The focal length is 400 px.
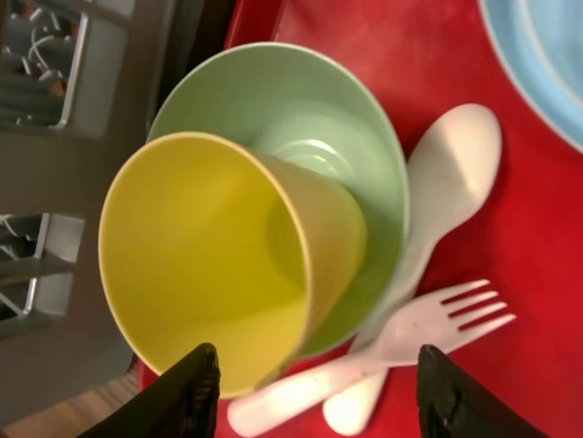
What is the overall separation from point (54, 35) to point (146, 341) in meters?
0.205

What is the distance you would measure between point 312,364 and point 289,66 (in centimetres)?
13.9

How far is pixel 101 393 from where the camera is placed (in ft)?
0.918

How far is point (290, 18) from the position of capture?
18.8 centimetres

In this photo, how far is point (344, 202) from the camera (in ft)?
0.470

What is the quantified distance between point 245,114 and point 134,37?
5.6 cm

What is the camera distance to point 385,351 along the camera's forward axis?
0.545 ft

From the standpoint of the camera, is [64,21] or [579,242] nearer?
[579,242]

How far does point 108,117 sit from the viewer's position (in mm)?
178

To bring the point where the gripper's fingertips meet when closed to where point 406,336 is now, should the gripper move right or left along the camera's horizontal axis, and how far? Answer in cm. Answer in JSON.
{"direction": "right", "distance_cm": 4.2}

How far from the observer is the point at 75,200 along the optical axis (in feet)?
0.598

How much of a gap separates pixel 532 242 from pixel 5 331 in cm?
22.9

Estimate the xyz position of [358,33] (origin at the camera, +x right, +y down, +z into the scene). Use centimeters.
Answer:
(3.0, -8.2, 17.3)

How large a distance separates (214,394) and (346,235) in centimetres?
6.2

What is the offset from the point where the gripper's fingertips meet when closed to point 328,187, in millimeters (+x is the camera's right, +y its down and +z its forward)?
(7, -46, 45)

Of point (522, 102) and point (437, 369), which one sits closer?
point (437, 369)

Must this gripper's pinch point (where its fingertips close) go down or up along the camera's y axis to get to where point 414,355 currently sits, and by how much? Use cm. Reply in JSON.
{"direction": "down", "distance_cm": 2.3}

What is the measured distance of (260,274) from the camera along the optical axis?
0.176 m

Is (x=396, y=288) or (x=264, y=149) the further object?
(x=264, y=149)

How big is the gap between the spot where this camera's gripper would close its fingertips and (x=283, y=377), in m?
0.120

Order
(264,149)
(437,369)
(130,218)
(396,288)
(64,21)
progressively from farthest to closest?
1. (64,21)
2. (264,149)
3. (396,288)
4. (130,218)
5. (437,369)

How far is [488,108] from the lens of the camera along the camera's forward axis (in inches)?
5.92

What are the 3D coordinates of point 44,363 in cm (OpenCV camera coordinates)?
(-12.6, 7.4, 20.9)

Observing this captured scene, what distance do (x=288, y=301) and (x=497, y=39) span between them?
0.129m

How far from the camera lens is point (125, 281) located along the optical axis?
0.437ft

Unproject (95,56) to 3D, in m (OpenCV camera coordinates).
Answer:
(-0.079, -0.066, 0.164)

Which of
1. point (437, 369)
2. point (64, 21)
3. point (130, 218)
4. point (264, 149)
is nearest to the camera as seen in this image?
point (437, 369)
